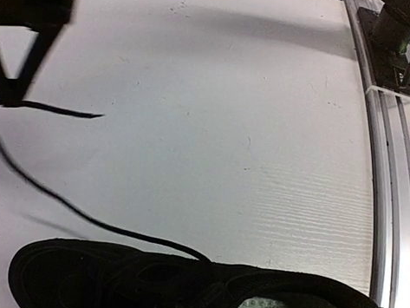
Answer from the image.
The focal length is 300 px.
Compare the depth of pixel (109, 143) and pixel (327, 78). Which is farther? pixel (327, 78)
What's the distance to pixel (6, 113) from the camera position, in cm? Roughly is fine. about 32 centimeters
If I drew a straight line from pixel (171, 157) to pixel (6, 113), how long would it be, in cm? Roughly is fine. about 23 centimeters
